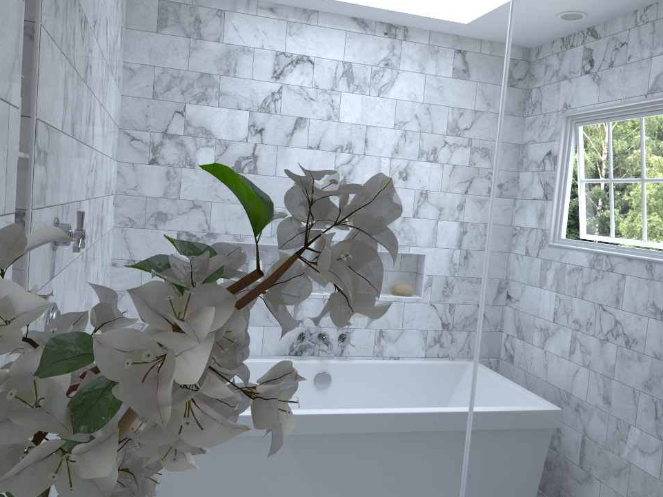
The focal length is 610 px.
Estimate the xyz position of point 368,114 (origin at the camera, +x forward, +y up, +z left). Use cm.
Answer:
(561, 123, -34)

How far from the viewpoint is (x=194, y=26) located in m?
5.73

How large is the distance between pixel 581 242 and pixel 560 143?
97 centimetres

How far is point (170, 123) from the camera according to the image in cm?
556

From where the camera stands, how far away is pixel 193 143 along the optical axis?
218 inches

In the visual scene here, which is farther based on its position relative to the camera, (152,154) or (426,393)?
(152,154)

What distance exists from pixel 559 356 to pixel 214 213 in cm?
303

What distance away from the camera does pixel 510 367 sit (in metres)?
4.65

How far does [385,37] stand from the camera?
18.9ft

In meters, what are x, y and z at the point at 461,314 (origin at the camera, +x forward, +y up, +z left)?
(4.94, -0.54, -1.05)

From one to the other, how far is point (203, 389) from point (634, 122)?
17.0 feet

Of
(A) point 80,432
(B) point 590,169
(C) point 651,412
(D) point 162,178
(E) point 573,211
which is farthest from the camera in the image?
(E) point 573,211

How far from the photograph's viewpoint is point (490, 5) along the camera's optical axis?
540 cm

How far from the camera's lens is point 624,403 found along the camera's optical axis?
375cm

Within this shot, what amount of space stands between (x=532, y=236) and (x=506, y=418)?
1.75 m

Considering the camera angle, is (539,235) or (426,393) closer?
(426,393)

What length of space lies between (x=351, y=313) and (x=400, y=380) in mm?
4430

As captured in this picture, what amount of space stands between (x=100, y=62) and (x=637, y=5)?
4.35 metres

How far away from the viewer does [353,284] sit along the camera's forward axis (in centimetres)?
39

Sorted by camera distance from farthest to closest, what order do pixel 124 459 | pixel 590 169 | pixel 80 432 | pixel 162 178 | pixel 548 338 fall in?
1. pixel 162 178
2. pixel 590 169
3. pixel 548 338
4. pixel 124 459
5. pixel 80 432

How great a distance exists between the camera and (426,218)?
529 centimetres

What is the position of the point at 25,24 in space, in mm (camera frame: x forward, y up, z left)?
(4084, 1491, 2037)

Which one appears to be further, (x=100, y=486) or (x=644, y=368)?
(x=644, y=368)
